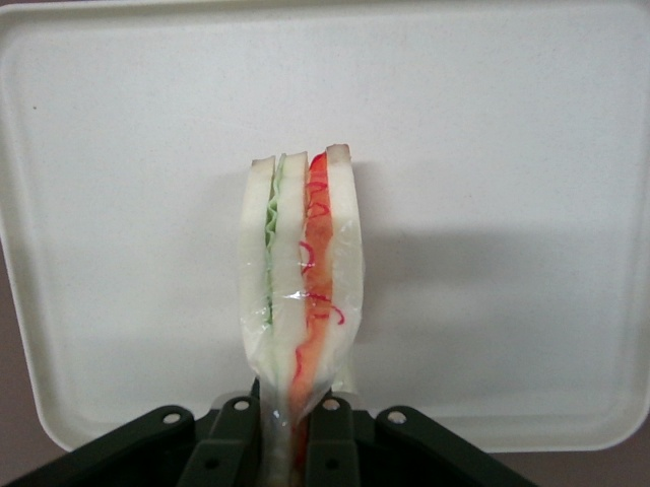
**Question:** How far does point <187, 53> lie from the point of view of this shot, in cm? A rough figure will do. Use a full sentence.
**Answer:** From the viewpoint of this photo, point <187, 53> is 21 centimetres away.

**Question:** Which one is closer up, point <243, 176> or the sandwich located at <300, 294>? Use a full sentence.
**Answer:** Comparing how far point <243, 176> and the sandwich located at <300, 294> are from the camera, the nearer is the sandwich located at <300, 294>.

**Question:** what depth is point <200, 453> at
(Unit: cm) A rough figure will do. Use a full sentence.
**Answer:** In camera coordinates, point <200, 453> has a depth of 9 centimetres.

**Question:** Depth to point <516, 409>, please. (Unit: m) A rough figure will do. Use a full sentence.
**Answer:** Looking through the camera, point <516, 409> is about 0.25 metres away.

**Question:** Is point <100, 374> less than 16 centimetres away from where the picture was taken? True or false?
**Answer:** False

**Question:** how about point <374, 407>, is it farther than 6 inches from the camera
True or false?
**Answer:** True

